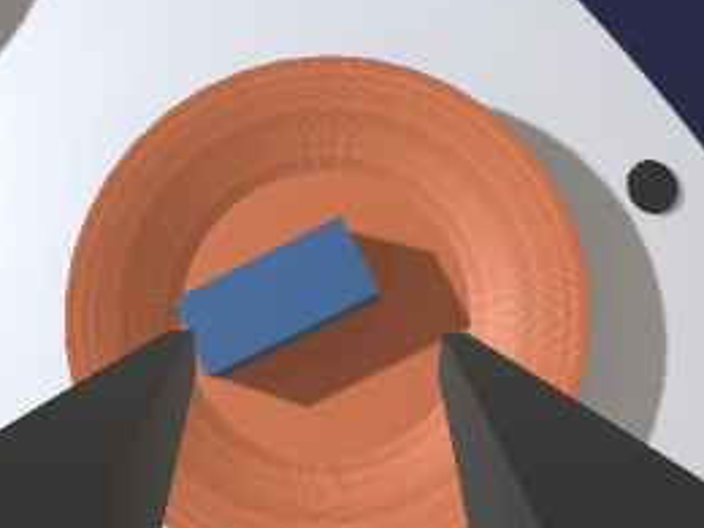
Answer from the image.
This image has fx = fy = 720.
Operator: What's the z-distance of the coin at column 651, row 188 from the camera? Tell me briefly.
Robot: I'd estimate 27.0 centimetres.
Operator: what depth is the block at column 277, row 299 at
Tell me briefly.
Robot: 24.7 centimetres or so.
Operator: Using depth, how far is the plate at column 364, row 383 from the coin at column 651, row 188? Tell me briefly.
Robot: It's about 13.6 centimetres.
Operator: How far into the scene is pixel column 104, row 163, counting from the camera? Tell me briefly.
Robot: 28.7 centimetres, roughly.
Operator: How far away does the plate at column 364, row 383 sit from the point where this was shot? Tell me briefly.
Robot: 26.0 centimetres, roughly.
